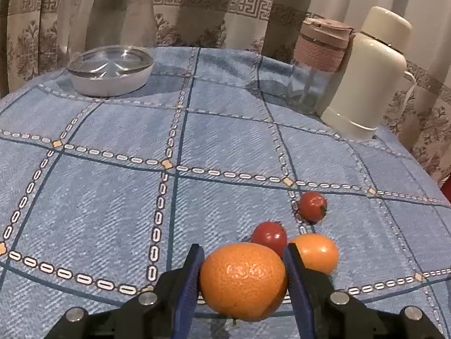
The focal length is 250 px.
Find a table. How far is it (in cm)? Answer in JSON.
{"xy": [82, 202], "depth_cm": 17.8}
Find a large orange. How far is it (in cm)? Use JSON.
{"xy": [243, 281], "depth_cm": 9.7}
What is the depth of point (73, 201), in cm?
17.5
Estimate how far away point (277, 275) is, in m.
0.103
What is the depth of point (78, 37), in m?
0.298
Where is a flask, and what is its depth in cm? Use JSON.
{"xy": [369, 71], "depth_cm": 35.1}
